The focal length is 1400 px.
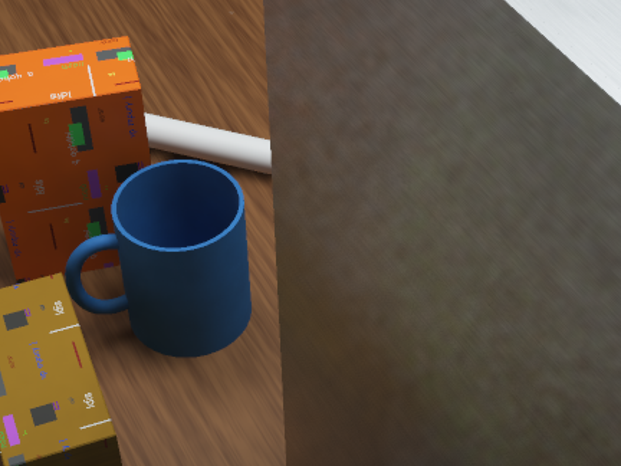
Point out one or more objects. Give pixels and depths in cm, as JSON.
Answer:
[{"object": "box", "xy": [45, 404], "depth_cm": 81.6}, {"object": "mug", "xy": [177, 282], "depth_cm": 88.2}]

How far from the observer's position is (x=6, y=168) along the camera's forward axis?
0.909m

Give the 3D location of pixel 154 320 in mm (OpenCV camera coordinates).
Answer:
(-102, 57, 914)

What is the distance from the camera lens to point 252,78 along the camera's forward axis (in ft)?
3.741

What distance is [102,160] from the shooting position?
923mm

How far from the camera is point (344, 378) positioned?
0.677 meters

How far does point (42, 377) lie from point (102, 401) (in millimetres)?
42

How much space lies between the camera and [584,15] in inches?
16.23

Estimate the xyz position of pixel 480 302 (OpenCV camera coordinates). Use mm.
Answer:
(62, 25, 509)

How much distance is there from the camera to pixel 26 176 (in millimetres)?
917

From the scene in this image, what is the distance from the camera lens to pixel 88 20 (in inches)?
47.14

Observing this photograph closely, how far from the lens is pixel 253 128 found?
1096 millimetres
